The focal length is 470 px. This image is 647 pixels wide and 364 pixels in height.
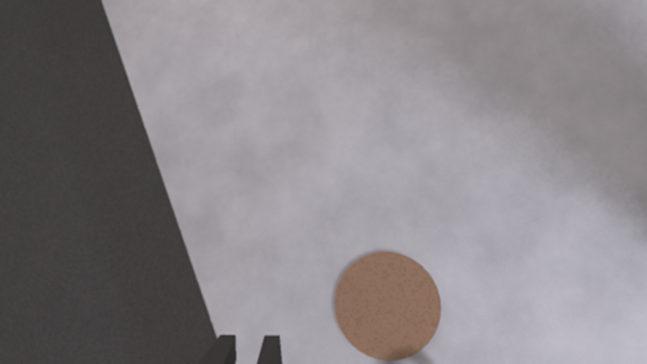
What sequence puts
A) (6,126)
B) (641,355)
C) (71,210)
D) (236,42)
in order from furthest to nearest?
(6,126) > (71,210) > (236,42) > (641,355)

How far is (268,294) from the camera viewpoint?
42.8cm

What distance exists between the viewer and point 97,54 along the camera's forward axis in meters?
1.469

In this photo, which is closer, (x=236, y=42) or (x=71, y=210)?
(x=236, y=42)

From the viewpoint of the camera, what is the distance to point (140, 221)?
1328 mm

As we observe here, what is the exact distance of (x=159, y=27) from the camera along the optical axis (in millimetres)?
509

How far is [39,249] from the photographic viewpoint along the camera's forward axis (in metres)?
1.385

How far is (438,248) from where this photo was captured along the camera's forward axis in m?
0.402

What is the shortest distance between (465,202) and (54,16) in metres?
1.618

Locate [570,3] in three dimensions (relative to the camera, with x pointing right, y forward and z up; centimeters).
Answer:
(22.0, 41.5, 15.9)

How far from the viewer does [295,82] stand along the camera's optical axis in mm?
461

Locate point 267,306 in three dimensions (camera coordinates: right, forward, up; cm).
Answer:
(-5.1, 42.6, -11.4)

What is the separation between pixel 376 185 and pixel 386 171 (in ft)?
0.052

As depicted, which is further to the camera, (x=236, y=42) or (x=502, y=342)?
(x=236, y=42)

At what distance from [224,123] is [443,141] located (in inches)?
8.43

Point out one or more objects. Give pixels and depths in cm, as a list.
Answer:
- coaster [387,305]: 39.9 cm

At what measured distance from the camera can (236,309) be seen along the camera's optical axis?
0.432 metres

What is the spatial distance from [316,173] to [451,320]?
174 millimetres
